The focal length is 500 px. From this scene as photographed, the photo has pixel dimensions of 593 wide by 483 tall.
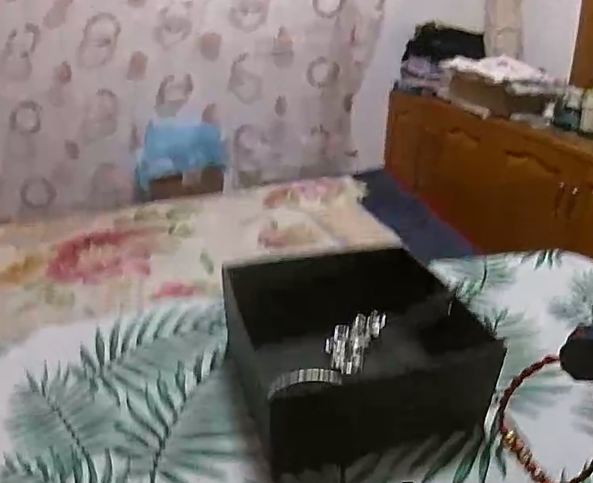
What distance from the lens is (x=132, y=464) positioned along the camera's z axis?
0.23 metres

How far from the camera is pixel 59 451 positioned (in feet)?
0.80

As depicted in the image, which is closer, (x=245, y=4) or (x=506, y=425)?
(x=506, y=425)

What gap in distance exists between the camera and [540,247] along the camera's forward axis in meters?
1.54

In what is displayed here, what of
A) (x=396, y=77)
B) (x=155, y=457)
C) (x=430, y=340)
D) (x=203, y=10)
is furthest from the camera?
(x=396, y=77)

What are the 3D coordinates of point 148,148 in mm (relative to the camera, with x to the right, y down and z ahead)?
(-631, -417, 2041)

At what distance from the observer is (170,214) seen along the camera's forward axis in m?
1.35

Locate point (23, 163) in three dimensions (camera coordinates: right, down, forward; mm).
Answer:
(-1141, -394, 1849)

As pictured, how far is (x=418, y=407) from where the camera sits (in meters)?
0.23

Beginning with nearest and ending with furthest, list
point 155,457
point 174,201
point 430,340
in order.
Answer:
1. point 155,457
2. point 430,340
3. point 174,201

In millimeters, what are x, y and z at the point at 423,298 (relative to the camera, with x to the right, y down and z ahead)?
(82, 36, 313)

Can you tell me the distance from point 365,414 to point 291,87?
2.08 m

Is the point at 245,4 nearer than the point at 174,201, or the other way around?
the point at 174,201

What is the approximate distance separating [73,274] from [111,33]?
1.22 metres

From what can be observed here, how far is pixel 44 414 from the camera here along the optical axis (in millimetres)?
268

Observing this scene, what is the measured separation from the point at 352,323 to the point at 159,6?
1939mm

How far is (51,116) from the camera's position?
183.7 cm

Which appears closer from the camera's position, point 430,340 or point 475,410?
point 475,410

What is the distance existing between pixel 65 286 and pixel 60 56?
122.9 cm

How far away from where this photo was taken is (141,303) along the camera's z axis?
931mm

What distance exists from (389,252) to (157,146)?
6.126ft

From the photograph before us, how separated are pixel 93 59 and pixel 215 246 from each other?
1.20 metres

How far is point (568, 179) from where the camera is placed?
4.636ft
